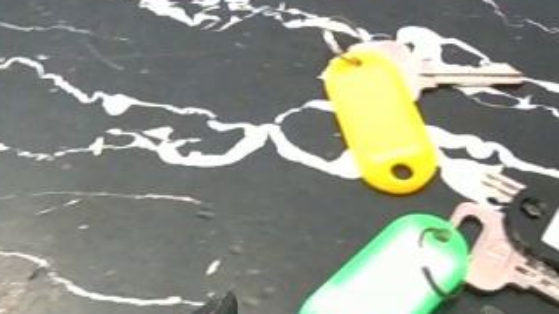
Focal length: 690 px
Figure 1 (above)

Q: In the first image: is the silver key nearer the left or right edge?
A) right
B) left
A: A
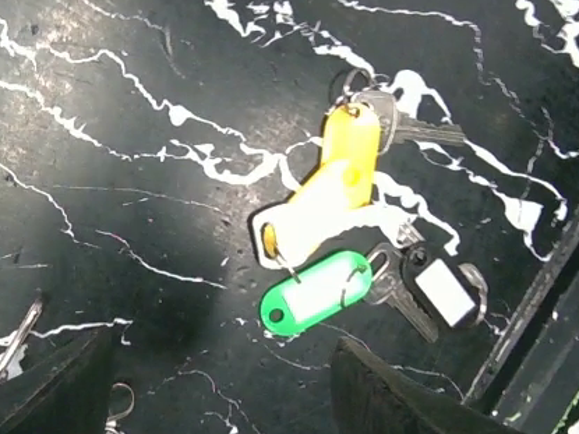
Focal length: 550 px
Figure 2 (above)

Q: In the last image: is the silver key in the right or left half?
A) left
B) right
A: B
